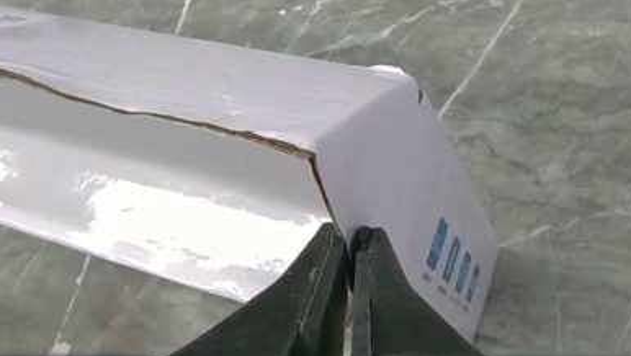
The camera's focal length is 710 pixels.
depth of the surface at (76, 12)
Measure in centimetres. Just the number.
Answer:
50
Could you estimate how far the surface at (577, 186) is from the camera, in centimetres? Just the number.
Answer:
35
Find the distance between the surface at (265, 263) and the camera. Measure in centimetres. Just the number.
Answer:
17
Assess if the surface at (458, 82) is at a larger distance from the camera than the surface at (40, 2).
Answer:
No.
the depth at the surface at (340, 172), in centimetres? Just the number.
Answer:
15
I want to know how far the surface at (540, 54) is from the camera. Measure in centimetres. Just the number.
Answer:
38
